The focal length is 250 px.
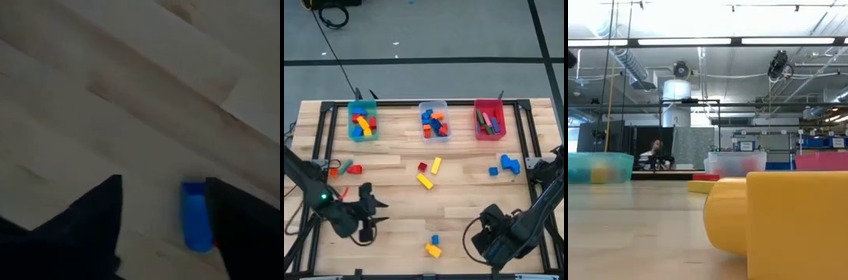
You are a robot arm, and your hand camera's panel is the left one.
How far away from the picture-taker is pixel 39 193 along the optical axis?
24.1 cm

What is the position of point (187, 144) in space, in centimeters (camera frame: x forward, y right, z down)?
(23.0, 4.4, 0.4)

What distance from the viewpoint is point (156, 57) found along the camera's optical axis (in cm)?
21.7

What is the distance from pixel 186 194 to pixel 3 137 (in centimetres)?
17.3

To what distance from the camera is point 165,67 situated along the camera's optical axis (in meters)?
0.22

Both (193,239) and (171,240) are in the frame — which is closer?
(193,239)

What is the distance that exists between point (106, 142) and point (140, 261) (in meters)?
0.13

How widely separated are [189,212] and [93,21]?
0.18 metres

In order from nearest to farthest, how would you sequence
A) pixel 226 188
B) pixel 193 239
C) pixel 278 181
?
pixel 226 188 < pixel 193 239 < pixel 278 181

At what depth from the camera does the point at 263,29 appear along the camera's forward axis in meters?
0.21

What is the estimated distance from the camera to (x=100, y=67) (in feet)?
0.72

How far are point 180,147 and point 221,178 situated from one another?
0.05 meters

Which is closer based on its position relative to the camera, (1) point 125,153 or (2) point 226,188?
(2) point 226,188

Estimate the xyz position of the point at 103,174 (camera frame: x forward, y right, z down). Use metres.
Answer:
(0.237, -0.034, 0.032)

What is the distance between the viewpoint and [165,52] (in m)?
0.22

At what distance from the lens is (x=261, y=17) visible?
0.21 meters

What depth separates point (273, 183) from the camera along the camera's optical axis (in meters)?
0.24

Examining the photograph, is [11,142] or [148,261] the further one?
[148,261]

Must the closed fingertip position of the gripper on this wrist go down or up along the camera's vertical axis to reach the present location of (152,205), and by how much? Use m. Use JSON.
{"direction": "down", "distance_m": 0.043}

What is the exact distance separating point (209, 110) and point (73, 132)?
0.12 metres

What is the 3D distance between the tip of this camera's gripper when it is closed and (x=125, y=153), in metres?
0.13

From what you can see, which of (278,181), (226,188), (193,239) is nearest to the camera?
(226,188)

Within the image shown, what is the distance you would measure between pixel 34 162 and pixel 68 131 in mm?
45

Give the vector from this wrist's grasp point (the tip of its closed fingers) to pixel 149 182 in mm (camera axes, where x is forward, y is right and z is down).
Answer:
(128, -3, 21)

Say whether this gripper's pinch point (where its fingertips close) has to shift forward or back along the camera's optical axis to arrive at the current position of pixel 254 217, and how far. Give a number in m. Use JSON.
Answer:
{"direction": "back", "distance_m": 0.041}

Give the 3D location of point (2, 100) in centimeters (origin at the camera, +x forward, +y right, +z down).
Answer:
(22.5, -12.2, -3.6)

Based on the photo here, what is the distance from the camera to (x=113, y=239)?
87 millimetres
